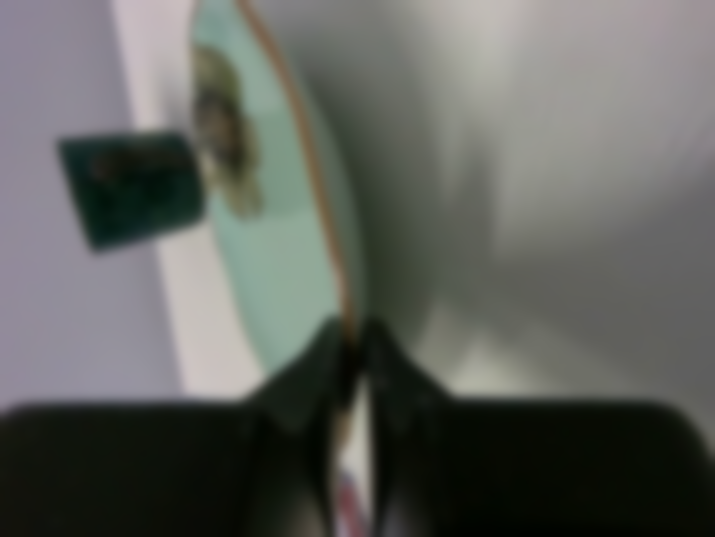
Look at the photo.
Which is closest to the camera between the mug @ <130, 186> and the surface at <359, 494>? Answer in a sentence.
When the mug @ <130, 186> and the surface at <359, 494> are compared by distance to the camera, the closer is the surface at <359, 494>.

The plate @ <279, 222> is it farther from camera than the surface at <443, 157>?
Yes.

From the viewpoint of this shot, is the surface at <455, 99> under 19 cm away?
Yes.

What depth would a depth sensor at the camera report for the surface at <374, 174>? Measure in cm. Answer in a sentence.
The camera is separated from the surface at <374, 174> by 17 cm.

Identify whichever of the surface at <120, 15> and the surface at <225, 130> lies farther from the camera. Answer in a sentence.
Of the pair the surface at <120, 15> and the surface at <225, 130>, the one farther out is the surface at <120, 15>.

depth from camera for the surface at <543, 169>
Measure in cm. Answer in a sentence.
The estimated depth of the surface at <543, 169> from the camera is 11 cm.

